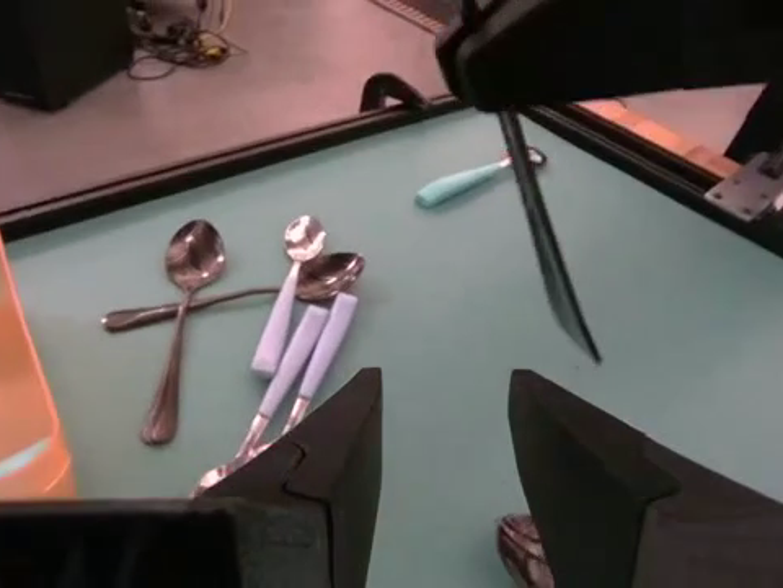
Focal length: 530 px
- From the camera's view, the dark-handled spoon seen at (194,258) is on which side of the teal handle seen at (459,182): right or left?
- Left.
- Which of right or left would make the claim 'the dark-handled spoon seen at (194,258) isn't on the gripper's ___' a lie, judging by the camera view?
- Left.
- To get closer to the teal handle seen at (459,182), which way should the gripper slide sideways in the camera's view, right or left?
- Right.
